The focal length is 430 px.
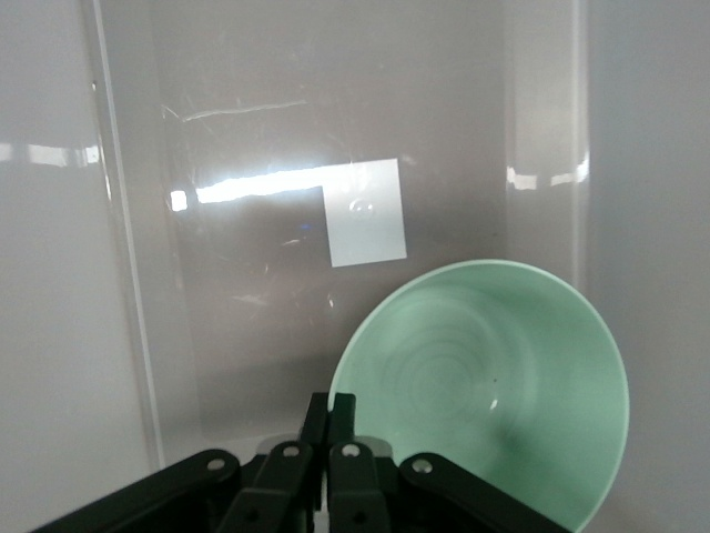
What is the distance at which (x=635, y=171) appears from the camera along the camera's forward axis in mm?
209

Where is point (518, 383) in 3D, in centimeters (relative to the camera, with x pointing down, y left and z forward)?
(5.3, -7.6, 20.3)

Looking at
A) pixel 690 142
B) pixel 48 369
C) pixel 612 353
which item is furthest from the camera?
pixel 690 142

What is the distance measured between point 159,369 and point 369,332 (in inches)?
3.88

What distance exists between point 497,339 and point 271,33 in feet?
0.560

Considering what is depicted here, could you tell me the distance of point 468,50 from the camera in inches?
7.64

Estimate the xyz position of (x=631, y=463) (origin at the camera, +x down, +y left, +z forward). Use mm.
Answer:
(103, -146, 228)

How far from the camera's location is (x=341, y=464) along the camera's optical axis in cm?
11.1

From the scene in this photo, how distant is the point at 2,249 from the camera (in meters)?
0.181

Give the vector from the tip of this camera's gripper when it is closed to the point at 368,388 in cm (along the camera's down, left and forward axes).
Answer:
(-0.8, -1.5, 3.4)

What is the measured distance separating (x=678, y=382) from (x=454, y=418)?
12.4cm

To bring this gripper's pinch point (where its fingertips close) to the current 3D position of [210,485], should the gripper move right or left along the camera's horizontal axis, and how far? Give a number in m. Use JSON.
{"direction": "left", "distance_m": 0.026}

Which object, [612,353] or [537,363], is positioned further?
[537,363]

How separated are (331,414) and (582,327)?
10.4 cm

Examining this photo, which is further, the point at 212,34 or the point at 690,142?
the point at 690,142

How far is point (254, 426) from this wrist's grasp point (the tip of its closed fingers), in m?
0.059

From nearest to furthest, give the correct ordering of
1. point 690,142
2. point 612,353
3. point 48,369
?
point 612,353, point 48,369, point 690,142

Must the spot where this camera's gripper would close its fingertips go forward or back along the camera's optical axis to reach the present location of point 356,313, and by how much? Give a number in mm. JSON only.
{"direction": "forward", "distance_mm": 40}

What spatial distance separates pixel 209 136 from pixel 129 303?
83mm

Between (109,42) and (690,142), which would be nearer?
(109,42)

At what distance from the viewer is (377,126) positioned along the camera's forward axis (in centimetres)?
19.4

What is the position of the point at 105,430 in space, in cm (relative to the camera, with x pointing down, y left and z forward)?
(7.2, 11.4, 19.2)

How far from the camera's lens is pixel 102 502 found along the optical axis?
3.75 inches

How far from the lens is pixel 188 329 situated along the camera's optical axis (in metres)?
0.197

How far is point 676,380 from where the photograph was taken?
0.225m

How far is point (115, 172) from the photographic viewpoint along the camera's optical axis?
185 millimetres

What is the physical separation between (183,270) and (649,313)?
231mm
